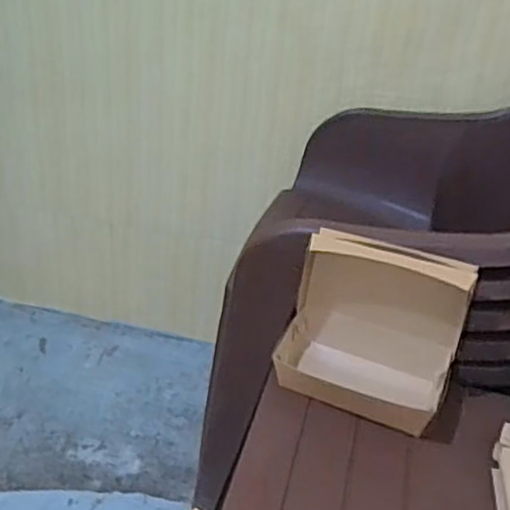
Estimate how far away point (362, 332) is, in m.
0.661
